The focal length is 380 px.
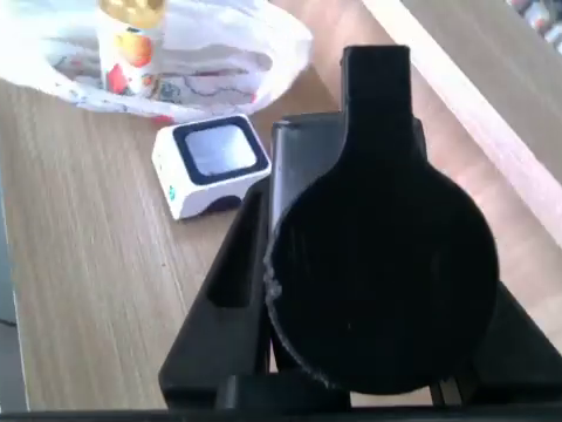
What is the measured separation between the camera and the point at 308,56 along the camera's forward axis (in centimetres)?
51.7

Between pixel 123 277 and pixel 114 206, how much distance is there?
85mm

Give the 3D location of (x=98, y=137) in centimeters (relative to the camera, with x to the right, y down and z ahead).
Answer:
(-22.1, -8.9, 47.2)

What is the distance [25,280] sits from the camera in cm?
35.9

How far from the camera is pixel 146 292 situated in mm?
384

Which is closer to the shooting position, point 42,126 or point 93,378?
point 93,378

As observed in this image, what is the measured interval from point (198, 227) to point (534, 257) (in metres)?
0.379

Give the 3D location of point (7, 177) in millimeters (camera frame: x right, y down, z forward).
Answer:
(-286, -35, 410)

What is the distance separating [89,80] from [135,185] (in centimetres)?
17.0

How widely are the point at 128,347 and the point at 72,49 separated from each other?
400 mm

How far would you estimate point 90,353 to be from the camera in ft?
1.119

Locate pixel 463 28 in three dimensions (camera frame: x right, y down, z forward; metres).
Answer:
(0.154, -0.154, 0.311)

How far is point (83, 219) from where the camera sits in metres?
0.408

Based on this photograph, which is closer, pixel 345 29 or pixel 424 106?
pixel 424 106

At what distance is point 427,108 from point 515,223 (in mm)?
180

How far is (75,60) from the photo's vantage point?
51.0cm

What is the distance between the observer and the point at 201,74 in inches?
23.06

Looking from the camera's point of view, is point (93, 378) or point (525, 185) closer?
point (525, 185)

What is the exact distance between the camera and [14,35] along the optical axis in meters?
0.411

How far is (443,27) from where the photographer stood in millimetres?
298

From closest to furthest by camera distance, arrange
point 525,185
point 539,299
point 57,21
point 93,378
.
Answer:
point 525,185 < point 93,378 < point 539,299 < point 57,21

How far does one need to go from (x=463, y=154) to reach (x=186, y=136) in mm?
337

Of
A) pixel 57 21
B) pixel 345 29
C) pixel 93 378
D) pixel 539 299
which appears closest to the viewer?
pixel 93 378
